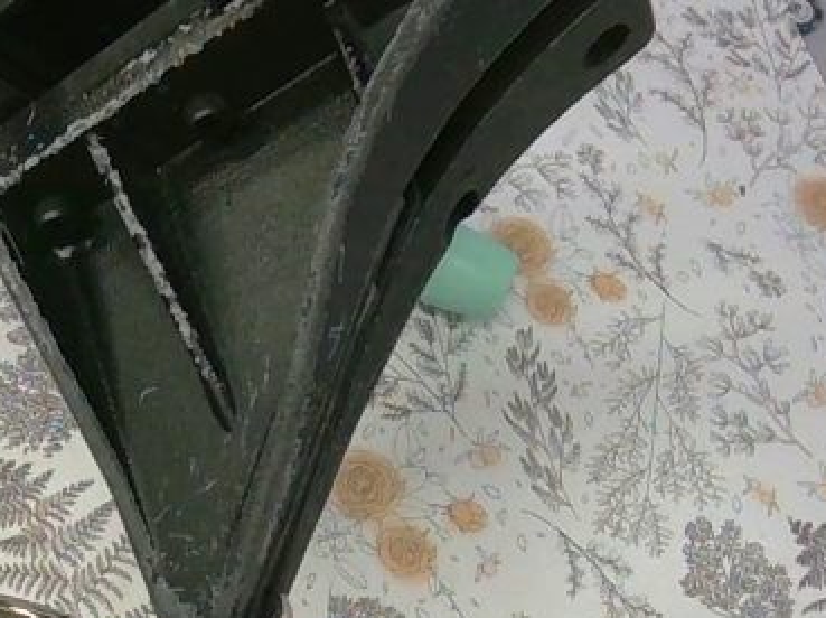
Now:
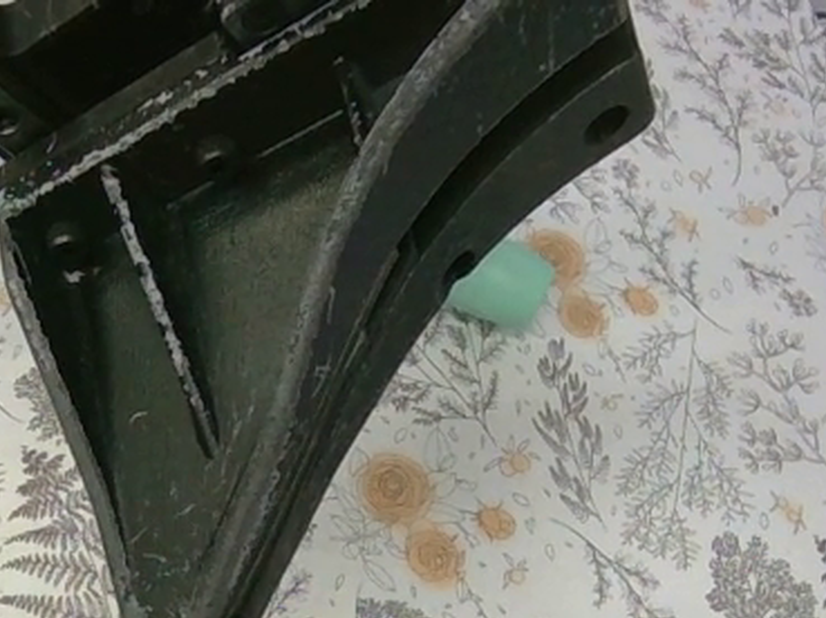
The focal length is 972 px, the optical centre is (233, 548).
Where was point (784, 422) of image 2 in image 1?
[755, 403]
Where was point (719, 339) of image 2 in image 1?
[689, 322]
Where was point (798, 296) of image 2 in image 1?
[766, 276]
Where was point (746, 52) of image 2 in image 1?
[710, 31]
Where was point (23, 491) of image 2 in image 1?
out of view
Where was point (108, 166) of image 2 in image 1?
moved
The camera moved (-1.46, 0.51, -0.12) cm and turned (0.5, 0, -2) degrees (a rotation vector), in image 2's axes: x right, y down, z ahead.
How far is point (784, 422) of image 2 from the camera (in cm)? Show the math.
In image 1: (755, 403)
Lens distortion: small
Corrected for the turn = (755, 403) rotated by (-0.5, 0, 2) degrees = (759, 430)
Parallax in x = 759 - 784 = -25 px
Pixels from centre = 759 - 233 = 526 px
Depth = (focal length * move right - pixels from centre * move ahead) / parallax = (972 * (-1.46) - 526 * (-0.12)) / (-25) = (-1419.12 - (-63.12)) / (-25) = -1356 / (-25) = 54.2 cm
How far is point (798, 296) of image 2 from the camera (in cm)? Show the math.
In image 1: (766, 276)
Lens distortion: small
Corrected for the turn = (766, 276) rotated by (-0.5, 0, 2) degrees = (774, 304)
Parallax in x = 774 - 798 = -24 px
Pixels from centre = 774 - 233 = 541 px
Depth = (focal length * move right - pixels from centre * move ahead) / parallax = (972 * (-1.46) - 541 * (-0.12)) / (-24) = (-1419.12 - (-64.92)) / (-24) = -1354.2 / (-24) = 56.4 cm
